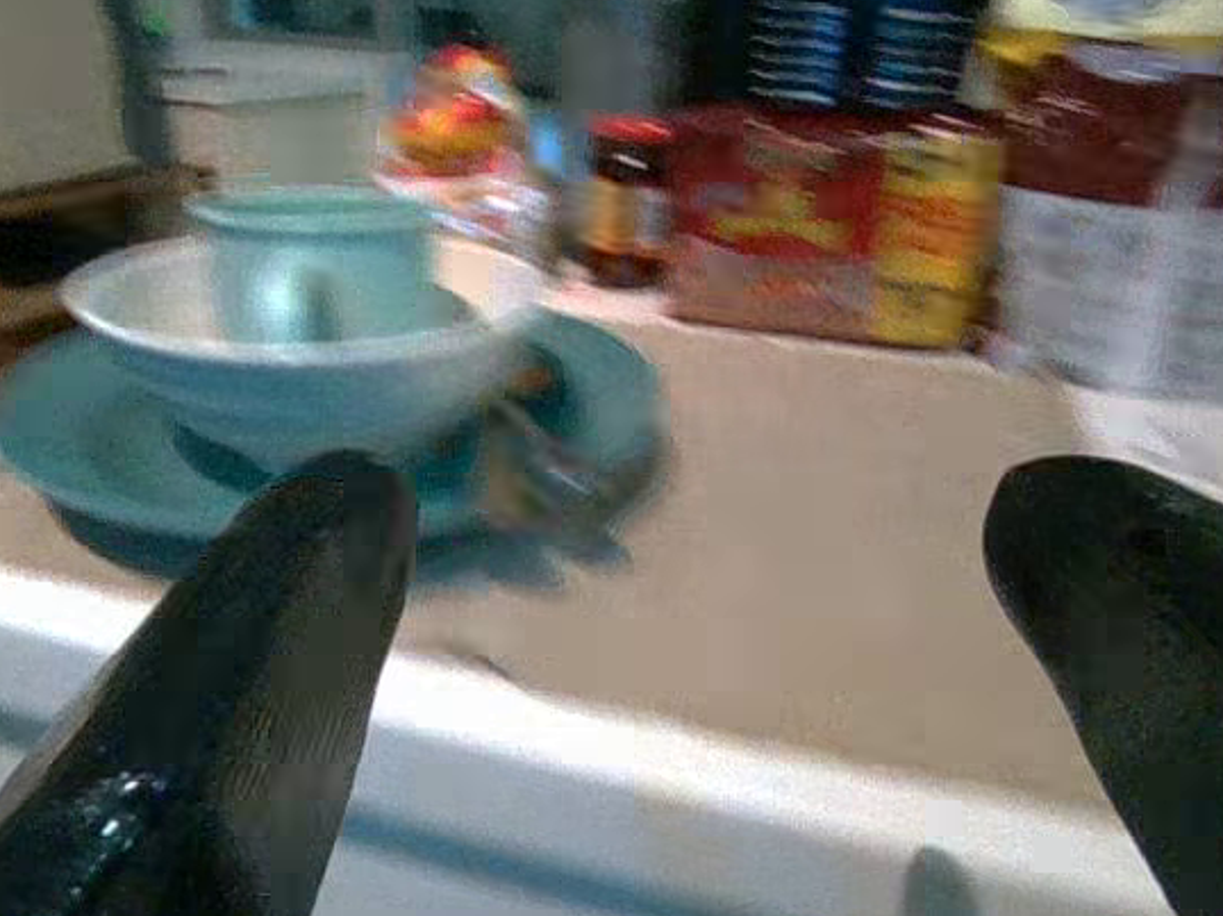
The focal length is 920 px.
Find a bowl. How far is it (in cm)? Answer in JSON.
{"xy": [278, 237], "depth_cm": 29.4}
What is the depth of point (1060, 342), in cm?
48.4
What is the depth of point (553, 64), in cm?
65.3
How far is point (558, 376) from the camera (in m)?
0.40
